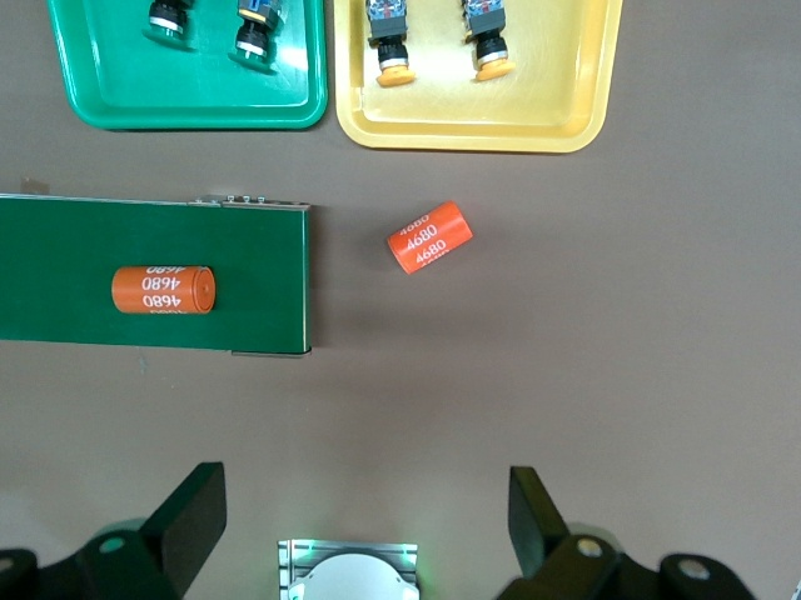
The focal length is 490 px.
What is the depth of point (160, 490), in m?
0.651
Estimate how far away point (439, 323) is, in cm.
57.4
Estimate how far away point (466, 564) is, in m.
0.698
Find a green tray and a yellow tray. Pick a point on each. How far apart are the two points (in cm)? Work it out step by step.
Green tray: at (113, 86), depth ≈ 48.7 cm
Yellow tray: at (550, 76), depth ≈ 48.7 cm
Gap across the image ≈ 44.3 cm
Depth gap = 48.7 - 48.7 = 0.0 cm
Straight-line distance = √(gap across the image² + depth gap²) = √(44.3² + 0.0²) = 44.3 cm
